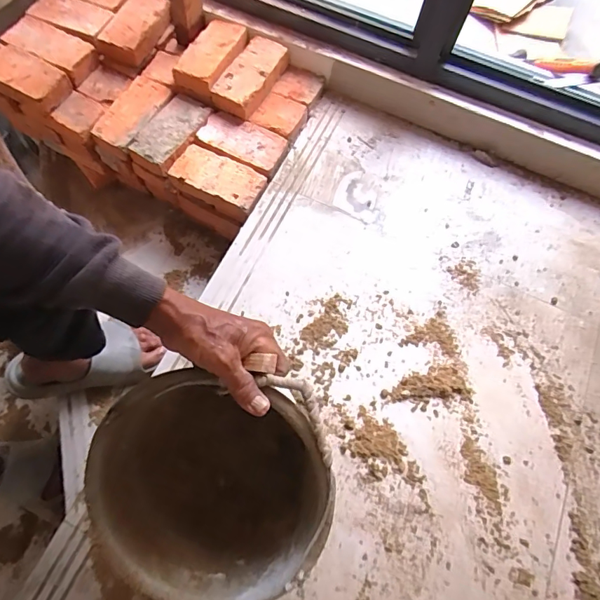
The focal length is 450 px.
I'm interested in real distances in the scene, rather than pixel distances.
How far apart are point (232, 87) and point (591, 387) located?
2.521 feet

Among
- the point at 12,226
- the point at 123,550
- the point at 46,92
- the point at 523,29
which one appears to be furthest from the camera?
the point at 523,29

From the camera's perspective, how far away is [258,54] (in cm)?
81.0

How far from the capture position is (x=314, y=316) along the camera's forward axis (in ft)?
2.38

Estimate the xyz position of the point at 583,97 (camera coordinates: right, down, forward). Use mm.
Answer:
(469, -338, 744)

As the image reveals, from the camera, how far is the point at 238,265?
0.74 m

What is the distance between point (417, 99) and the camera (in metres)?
0.81

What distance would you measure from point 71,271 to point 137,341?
468 mm

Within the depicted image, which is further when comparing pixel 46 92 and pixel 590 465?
pixel 46 92

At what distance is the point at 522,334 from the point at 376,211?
12.12 inches

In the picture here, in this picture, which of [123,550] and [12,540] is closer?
[123,550]

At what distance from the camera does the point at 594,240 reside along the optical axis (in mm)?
797

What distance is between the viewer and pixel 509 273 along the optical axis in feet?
2.52

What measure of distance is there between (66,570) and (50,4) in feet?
3.12

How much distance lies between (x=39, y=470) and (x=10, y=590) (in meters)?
0.32

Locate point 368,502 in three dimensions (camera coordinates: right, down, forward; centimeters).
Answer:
(9.1, 27.2, 64.0)

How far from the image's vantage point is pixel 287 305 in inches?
28.68

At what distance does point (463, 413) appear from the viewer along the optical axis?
68.8 centimetres

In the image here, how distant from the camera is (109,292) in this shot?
0.38 m

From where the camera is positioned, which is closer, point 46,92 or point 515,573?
point 515,573

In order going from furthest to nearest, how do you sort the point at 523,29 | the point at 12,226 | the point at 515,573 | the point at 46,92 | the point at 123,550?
the point at 523,29 → the point at 46,92 → the point at 515,573 → the point at 123,550 → the point at 12,226

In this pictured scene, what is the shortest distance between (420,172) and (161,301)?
0.59 meters

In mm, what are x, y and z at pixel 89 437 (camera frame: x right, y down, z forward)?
(-362, 232, 783)
